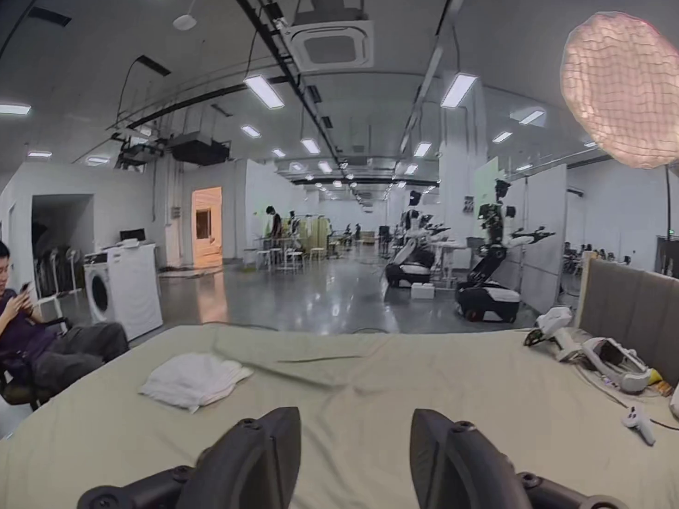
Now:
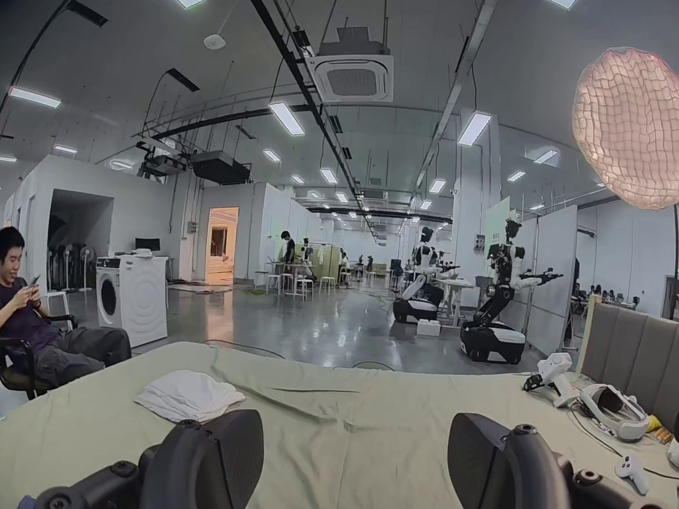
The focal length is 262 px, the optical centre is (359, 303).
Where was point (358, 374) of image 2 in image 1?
[361, 340]
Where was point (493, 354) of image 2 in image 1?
[489, 313]
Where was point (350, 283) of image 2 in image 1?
[339, 252]
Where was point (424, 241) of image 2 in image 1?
[412, 205]
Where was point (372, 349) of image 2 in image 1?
[367, 315]
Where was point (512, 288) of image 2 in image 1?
[504, 247]
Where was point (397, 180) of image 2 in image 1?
[381, 146]
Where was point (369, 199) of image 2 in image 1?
[353, 167]
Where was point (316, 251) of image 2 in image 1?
[303, 223]
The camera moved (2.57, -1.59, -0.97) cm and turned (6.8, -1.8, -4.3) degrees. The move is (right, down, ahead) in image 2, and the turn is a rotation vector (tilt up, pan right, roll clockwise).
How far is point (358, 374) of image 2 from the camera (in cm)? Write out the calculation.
In image 1: (361, 340)
Lens distortion: small
Without the rotation = (361, 340) rotated by (-6.8, 1.8, 4.3) degrees = (365, 373)
Parallax in x = 365 - 358 = 7 px, too small to triangulate
Depth ~ 94.8 cm
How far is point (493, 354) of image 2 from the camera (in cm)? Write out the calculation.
In image 1: (489, 313)
Lens distortion: too large to triangulate
Depth ~ 244.4 cm
